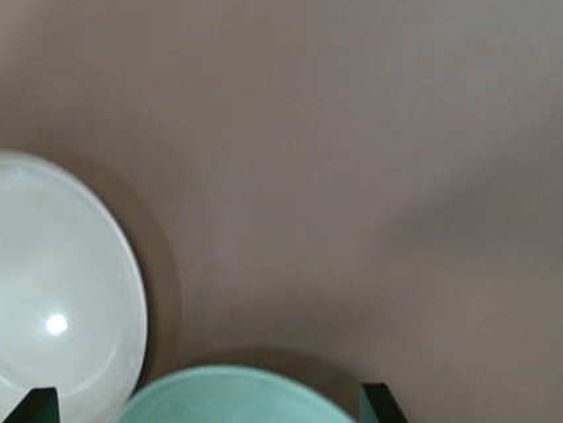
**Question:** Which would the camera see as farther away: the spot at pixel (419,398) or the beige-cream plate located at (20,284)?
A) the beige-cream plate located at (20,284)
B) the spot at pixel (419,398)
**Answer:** A

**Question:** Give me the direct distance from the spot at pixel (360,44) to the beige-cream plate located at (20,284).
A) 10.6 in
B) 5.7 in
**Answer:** A

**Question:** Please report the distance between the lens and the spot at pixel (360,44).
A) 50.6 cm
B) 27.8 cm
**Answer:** B

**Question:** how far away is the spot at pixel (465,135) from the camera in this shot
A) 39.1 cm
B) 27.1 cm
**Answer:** B

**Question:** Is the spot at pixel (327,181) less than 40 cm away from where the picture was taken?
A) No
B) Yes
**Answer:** B

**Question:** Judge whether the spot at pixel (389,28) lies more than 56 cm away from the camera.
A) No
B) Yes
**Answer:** A

